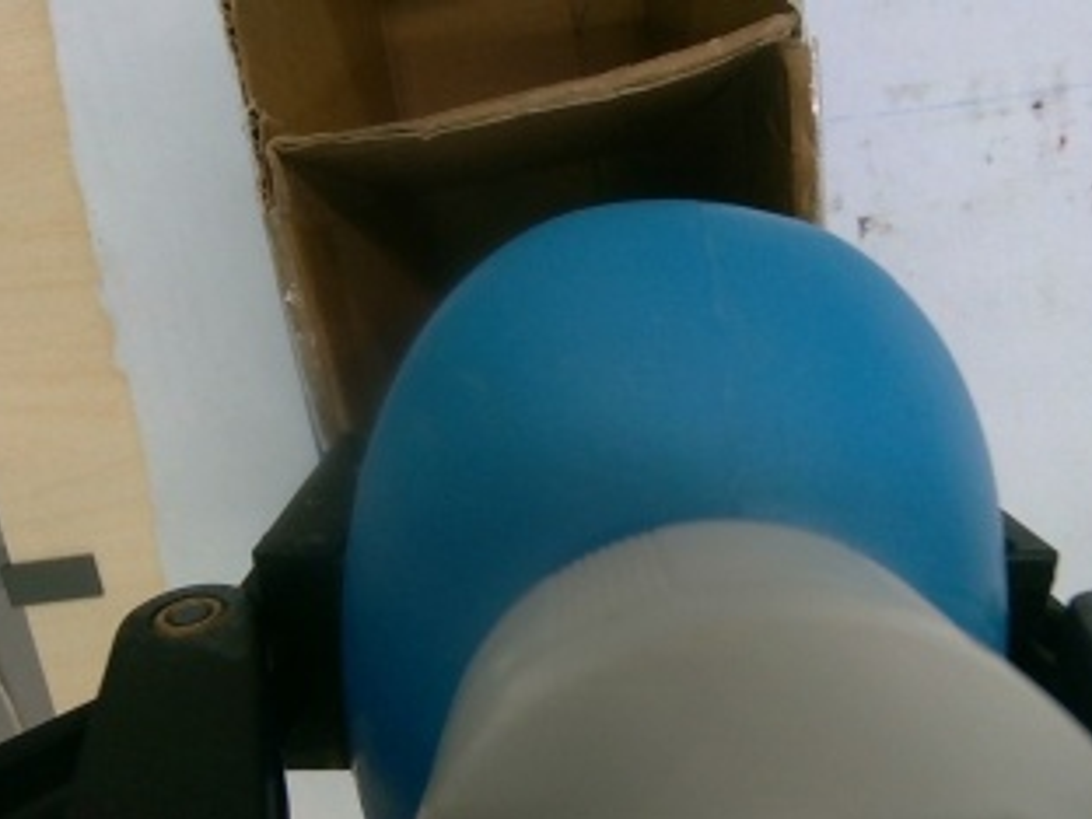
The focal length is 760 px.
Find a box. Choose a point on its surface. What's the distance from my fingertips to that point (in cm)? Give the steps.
Where the fingertips would meet: pixel (607, 472), depth ~ 11.4 cm
Box: pixel (456, 117), depth ~ 13.9 cm
Ahead = object depth - fingertip depth = 13.9 - 11.4 = 2.5 cm
Right of the fingertips ~ -2.5 cm
Down from the fingertips ~ -6.3 cm
Total distance = sqrt(ahead**2 + right**2 + down**2) = sqrt(2.5**2 + (-2.5)**2 + (-6.3)**2) = 7.2 cm
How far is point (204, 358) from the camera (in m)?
0.322
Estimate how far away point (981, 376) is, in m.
0.309
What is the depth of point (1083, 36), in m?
0.284
